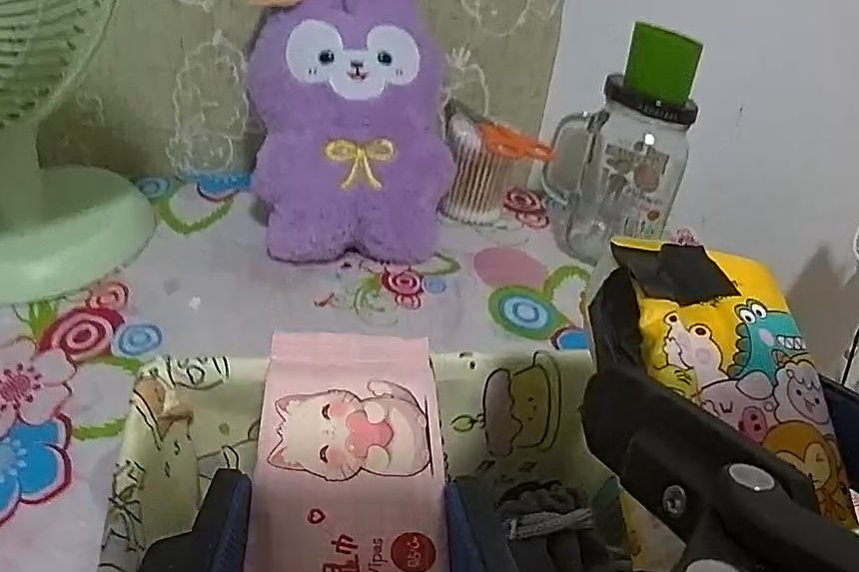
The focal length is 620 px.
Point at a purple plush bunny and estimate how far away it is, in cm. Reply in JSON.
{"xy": [344, 71], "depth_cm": 37.8}
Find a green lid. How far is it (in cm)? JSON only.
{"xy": [665, 57], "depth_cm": 34.5}
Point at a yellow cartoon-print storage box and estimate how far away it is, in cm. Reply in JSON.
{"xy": [510, 408], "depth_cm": 21.1}
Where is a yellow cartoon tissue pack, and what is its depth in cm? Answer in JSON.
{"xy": [710, 322], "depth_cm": 11.3}
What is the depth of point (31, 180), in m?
0.378
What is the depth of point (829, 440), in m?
0.095
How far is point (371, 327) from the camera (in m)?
0.367
